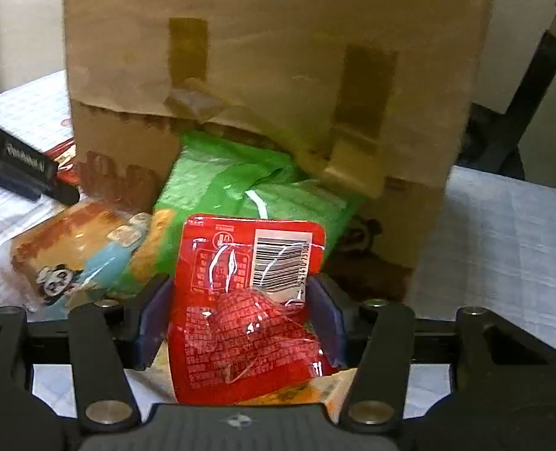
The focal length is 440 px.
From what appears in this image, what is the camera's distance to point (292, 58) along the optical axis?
238 mm

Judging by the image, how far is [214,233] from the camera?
0.137 meters

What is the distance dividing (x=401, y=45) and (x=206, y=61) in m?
0.118

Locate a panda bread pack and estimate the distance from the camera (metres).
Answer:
(81, 252), 0.262 metres

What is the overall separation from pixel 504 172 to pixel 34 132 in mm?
1035

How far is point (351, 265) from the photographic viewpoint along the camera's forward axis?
30.3 cm

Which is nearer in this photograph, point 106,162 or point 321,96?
point 321,96

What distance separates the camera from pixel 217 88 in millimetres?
265

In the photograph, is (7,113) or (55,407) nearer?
(55,407)

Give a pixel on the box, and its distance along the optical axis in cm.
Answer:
[279,67], 24.4 cm

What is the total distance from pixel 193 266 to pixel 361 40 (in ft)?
0.513

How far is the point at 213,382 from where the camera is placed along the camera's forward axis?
12.4cm

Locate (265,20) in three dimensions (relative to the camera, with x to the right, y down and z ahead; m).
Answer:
(-0.006, -0.114, 0.231)

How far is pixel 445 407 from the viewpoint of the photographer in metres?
0.060

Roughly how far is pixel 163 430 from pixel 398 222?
0.238m

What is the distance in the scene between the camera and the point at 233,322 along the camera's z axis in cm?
12.9

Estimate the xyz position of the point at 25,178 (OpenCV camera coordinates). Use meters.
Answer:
(-0.161, -0.027, 0.252)

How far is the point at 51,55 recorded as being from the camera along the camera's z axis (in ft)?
3.590

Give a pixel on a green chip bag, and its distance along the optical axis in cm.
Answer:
(243, 181), 23.8 cm

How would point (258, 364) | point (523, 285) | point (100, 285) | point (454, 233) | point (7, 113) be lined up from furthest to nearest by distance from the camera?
point (7, 113) > point (454, 233) > point (523, 285) > point (100, 285) > point (258, 364)
